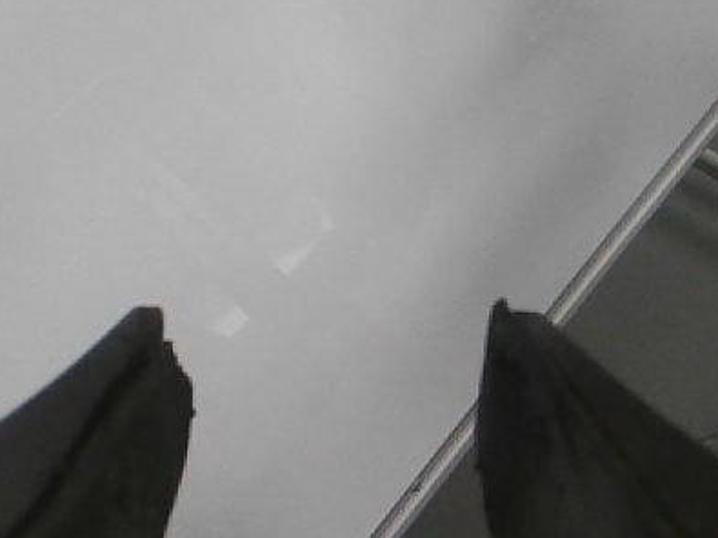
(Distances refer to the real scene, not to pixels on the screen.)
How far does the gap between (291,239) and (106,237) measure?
85 mm

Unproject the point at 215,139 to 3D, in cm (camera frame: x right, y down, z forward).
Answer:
(-5.8, -5.2, 35.3)

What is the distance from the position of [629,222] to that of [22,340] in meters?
0.355

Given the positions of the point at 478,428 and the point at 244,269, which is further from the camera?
the point at 244,269

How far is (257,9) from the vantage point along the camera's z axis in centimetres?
34.8

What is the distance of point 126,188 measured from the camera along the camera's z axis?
1.104ft

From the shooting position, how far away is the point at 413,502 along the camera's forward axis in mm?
479

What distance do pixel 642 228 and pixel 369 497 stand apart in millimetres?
237

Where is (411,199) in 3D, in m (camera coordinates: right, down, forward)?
(0.025, -0.033, 0.426)

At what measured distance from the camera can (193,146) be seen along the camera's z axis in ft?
1.143

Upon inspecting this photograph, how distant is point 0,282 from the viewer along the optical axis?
12.53 inches

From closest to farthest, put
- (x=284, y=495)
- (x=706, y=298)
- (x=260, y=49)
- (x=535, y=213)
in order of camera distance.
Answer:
(x=260, y=49) < (x=284, y=495) < (x=535, y=213) < (x=706, y=298)

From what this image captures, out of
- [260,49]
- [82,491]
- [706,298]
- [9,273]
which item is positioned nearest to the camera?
[82,491]

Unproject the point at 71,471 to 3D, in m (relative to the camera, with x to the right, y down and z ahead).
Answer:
(-0.025, 0.018, 0.080)

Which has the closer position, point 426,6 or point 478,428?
point 478,428

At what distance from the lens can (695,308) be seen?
53.32 inches

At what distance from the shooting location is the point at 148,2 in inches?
12.60

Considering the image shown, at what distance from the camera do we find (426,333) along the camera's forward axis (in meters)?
0.457

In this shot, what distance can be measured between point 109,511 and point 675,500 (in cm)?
5.3

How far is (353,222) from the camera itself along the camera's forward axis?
40.9cm

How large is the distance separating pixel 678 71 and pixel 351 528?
0.317 m

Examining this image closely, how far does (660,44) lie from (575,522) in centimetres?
46.6

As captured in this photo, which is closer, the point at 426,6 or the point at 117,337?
the point at 117,337
